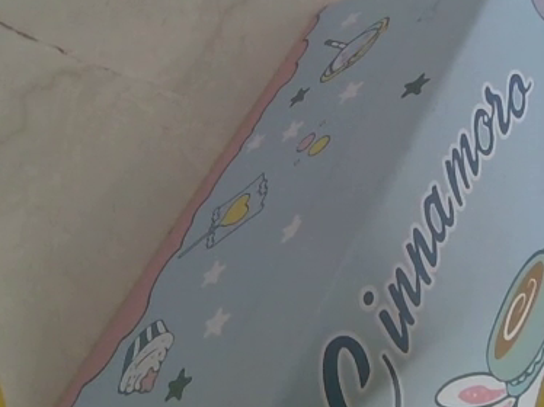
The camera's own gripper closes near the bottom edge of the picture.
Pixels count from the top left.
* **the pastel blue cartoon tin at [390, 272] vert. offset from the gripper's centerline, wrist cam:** up: 1.8 cm
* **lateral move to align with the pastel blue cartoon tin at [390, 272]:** right: 2.0 cm
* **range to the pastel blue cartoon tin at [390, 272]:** 9.5 cm
